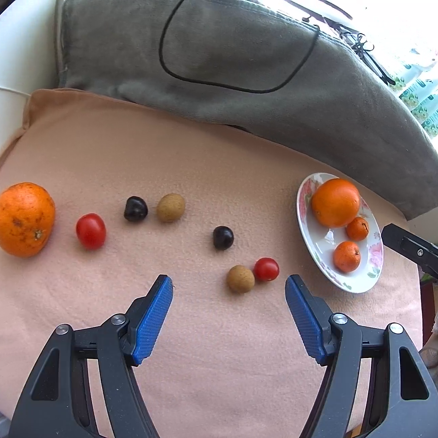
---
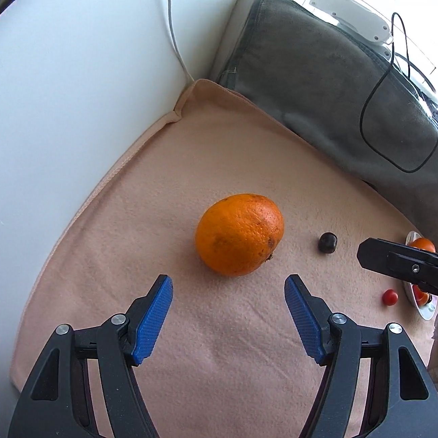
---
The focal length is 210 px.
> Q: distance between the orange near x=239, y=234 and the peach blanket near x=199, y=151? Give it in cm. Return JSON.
{"value_cm": 13.7}
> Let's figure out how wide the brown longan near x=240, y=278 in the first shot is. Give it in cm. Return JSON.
{"value_cm": 2.7}
